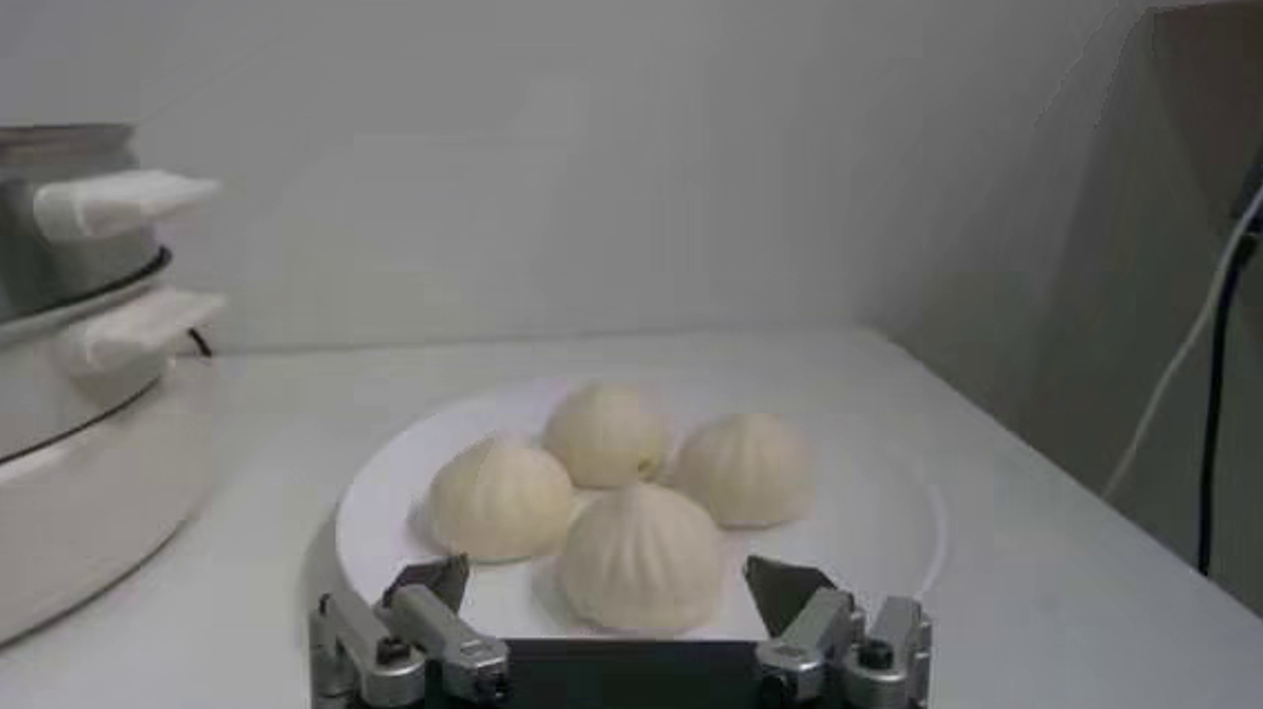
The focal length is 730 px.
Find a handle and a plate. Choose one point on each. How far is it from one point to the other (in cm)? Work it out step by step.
Handle: at (105, 207), depth ≈ 32.5 cm
Plate: at (870, 532), depth ≈ 40.0 cm
Gap across the image ≈ 40.7 cm
Depth gap = 40.0 − 32.5 = 7.5 cm
Distance = √(gap across the image² + depth gap²) = √(40.7² + 7.5²) = 41.4 cm
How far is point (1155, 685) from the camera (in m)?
0.30
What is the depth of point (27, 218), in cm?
31.2
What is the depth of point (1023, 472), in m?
0.47
